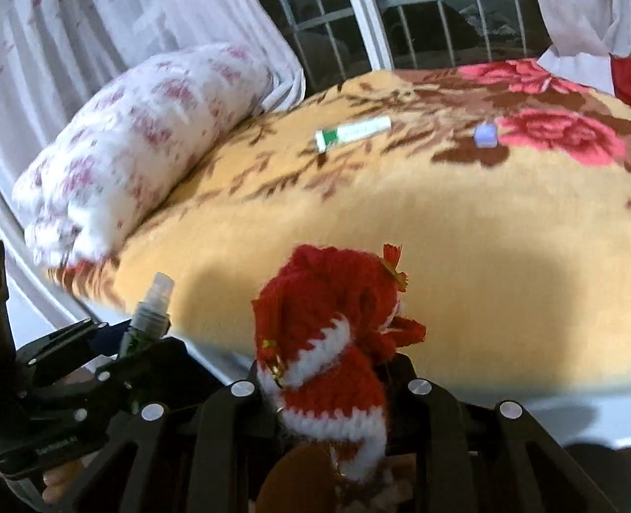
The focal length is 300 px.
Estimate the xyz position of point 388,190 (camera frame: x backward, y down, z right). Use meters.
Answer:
(-0.296, -0.068, 0.074)

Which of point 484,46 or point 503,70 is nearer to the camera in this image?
point 503,70

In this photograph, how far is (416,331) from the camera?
10.4 centimetres

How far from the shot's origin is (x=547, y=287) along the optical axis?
0.453ft

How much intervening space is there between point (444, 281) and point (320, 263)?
10.8cm

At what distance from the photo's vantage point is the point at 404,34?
0.634 meters

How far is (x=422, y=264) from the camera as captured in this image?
18.4 cm

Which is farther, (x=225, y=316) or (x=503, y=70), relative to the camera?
(x=503, y=70)

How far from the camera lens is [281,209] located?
317 mm

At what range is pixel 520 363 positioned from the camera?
5.15 inches

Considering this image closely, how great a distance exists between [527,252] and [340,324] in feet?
0.500

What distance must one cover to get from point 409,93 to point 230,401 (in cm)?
62.6

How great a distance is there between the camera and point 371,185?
12.84 inches

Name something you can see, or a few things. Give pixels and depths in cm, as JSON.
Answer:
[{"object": "small lilac cube", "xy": [485, 135], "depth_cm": 31.7}, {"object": "green-and-white tube", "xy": [352, 133], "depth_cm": 42.0}, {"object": "bed", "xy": [501, 262], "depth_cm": 16.3}, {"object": "rolled floral quilt", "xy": [144, 140], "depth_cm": 42.3}]

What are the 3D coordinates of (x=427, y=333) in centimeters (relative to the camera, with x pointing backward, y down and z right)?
(-15.8, 4.4, 6.3)

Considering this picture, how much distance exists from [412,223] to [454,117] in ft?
0.977

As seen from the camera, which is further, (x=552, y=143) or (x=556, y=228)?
(x=552, y=143)

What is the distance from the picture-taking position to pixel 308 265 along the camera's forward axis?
0.310ft
